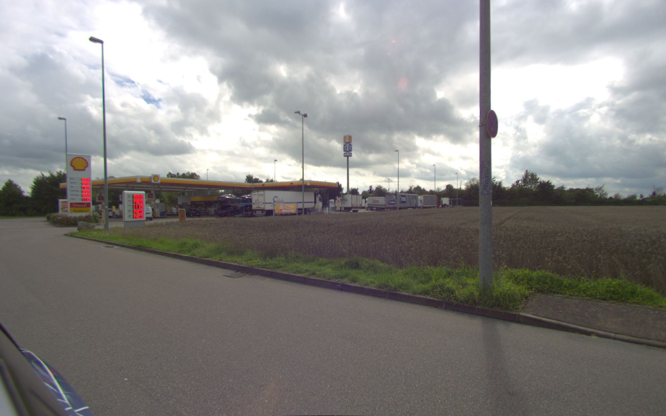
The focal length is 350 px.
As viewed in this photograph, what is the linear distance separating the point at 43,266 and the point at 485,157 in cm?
1140

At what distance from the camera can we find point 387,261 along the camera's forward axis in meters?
8.27

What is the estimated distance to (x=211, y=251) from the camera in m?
10.9

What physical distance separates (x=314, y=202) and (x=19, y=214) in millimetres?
60078

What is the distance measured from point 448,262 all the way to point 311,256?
340cm

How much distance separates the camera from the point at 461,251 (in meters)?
7.35

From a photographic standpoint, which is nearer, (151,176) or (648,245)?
(648,245)

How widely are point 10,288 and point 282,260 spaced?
5.40 meters

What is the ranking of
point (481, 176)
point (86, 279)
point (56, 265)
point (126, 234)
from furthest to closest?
1. point (126, 234)
2. point (56, 265)
3. point (86, 279)
4. point (481, 176)

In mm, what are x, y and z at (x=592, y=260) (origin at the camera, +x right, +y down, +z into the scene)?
(4393, 860, 5750)

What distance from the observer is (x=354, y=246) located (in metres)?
8.98

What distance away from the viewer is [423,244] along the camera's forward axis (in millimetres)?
7950

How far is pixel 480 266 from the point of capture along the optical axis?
6754 millimetres

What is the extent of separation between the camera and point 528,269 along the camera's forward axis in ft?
18.8

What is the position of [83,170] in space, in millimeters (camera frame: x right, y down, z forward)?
(-25499, -3680, 36027)

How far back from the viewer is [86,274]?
829cm

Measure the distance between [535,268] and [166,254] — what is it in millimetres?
10703

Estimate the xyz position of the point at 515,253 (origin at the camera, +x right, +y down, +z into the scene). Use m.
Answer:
(3.72, 0.90, 6.86)

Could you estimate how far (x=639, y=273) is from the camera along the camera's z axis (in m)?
5.30

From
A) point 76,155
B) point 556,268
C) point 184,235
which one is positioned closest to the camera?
point 556,268

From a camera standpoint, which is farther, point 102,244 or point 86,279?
point 102,244

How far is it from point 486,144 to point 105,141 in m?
24.4

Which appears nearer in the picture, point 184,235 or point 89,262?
point 89,262
